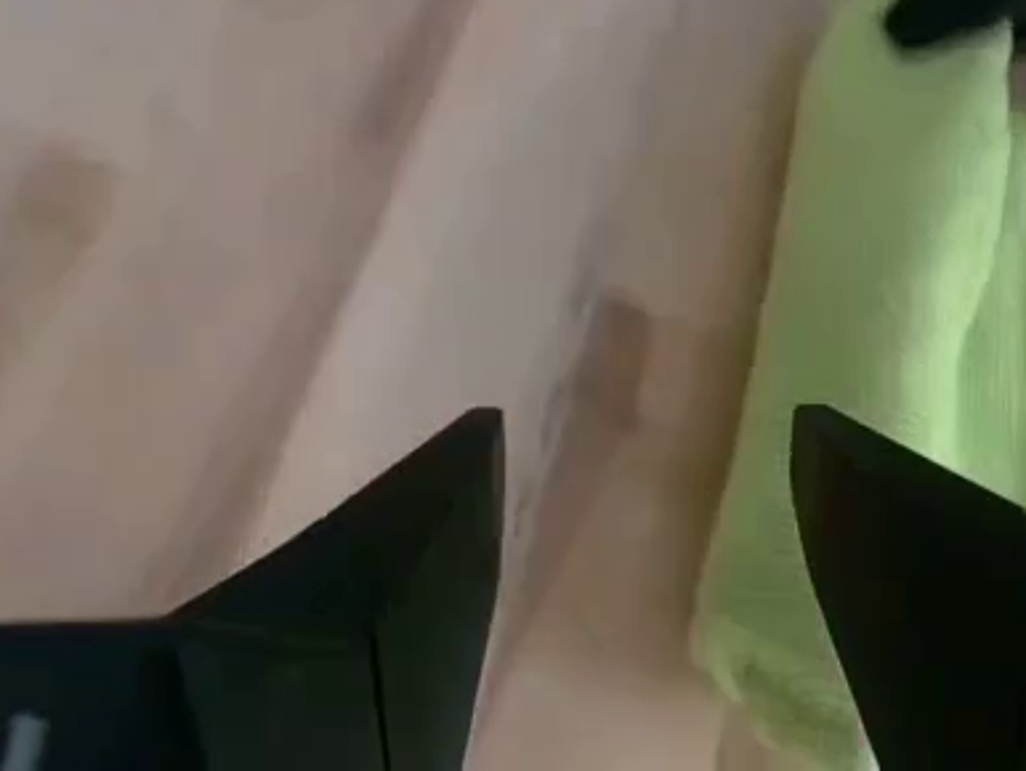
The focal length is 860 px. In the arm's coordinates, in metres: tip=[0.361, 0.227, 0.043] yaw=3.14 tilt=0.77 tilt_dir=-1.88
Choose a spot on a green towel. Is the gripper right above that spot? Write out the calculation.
Green towel: at (976, 237)
Going straight down, the gripper lands at: (549, 495)
Error right in the picture ~ 0.076 m
Error up in the picture ~ 0.047 m
Picture right, in the arm's axes = (cos(yaw), sin(yaw)) = (cos(3.14), sin(3.14)) = (-1.000, 0.002)
Picture up, in the arm's axes = (-sin(yaw), cos(yaw)) = (-0.002, -1.000)
Move = error right * picture right + error up * picture up = 0.076 * (-1.000, 0.002) + 0.047 * (-0.002, -1.000) = (-0.076, -0.047) m
Goal = tip + move = (0.361, 0.227) + (-0.076, -0.047) = (0.285, 0.180) m
Length of the move = sqrt((-0.076)**2 + (-0.047)**2) = 0.089 m
Lined up (within 0.02 m)? 0.089 >= 0.02, so no
